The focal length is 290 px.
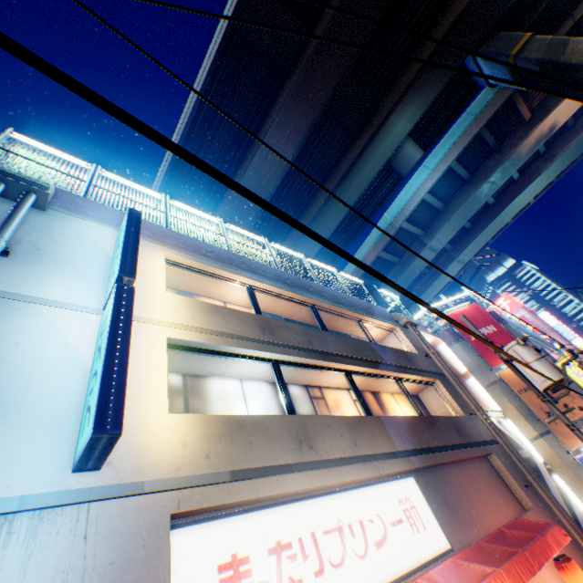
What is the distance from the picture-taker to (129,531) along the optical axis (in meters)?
3.42

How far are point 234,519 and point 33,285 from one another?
5.05 meters

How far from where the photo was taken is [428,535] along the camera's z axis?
623 cm

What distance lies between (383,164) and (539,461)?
2030 centimetres

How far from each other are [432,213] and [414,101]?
1119 centimetres

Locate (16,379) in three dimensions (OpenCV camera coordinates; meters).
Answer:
(-3.66, 1.17, 3.88)

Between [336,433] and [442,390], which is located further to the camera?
[442,390]

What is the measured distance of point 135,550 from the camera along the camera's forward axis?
3.33m

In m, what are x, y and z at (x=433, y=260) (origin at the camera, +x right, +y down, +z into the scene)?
(16.37, -3.56, 33.62)

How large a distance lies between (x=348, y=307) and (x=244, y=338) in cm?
661

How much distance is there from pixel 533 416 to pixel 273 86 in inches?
948

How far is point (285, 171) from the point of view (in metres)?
20.8

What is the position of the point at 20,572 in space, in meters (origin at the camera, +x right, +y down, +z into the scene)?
(-2.58, 2.67, 2.78)

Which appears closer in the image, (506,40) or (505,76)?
(506,40)

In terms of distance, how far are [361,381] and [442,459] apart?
3096mm

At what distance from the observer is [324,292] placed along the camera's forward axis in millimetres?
12331

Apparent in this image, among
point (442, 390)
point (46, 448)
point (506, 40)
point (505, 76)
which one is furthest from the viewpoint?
point (505, 76)

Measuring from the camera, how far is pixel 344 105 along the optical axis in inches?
797

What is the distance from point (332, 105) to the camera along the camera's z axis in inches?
788

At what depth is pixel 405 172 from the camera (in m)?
25.8

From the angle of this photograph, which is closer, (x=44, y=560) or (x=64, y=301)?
(x=44, y=560)

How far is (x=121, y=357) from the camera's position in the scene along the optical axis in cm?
395

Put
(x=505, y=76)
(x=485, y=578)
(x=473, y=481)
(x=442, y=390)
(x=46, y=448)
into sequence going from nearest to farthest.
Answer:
1. (x=46, y=448)
2. (x=485, y=578)
3. (x=473, y=481)
4. (x=442, y=390)
5. (x=505, y=76)
